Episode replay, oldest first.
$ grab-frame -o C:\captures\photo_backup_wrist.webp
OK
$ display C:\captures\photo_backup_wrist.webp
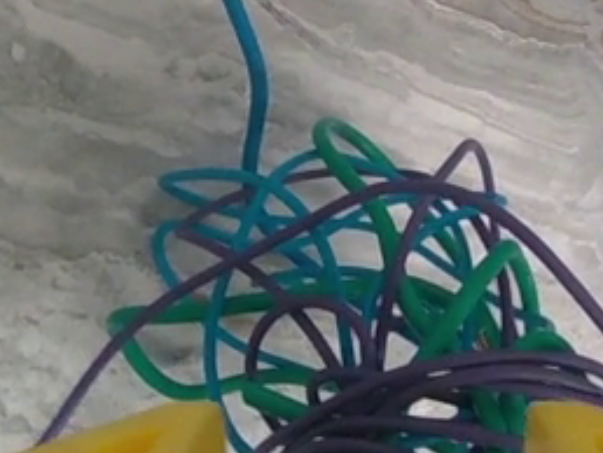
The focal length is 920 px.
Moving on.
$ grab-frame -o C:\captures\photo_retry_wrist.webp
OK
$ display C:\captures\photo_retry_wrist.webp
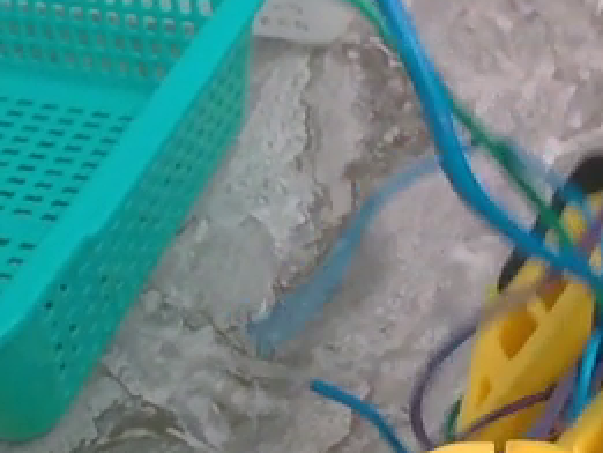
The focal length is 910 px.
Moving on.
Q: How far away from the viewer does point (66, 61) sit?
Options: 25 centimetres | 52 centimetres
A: 52 centimetres
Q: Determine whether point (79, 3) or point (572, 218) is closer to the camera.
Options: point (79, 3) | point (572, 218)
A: point (572, 218)
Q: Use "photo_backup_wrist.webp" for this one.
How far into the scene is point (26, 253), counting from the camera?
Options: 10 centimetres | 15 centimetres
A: 15 centimetres
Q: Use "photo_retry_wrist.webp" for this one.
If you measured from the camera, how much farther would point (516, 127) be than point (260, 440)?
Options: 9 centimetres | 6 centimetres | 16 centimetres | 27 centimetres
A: 9 centimetres
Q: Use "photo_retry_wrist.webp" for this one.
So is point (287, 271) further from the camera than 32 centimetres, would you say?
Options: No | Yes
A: Yes
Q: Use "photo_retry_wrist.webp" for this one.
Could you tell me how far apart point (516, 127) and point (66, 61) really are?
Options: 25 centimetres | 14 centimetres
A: 25 centimetres
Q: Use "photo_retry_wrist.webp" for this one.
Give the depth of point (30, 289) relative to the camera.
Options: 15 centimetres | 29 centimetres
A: 29 centimetres
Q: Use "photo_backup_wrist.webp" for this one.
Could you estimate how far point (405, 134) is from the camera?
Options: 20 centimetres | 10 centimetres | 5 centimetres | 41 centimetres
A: 20 centimetres
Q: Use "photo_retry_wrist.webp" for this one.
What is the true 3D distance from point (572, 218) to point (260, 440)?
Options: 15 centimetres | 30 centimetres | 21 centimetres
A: 21 centimetres
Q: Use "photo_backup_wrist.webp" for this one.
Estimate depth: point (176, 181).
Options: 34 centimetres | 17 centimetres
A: 17 centimetres
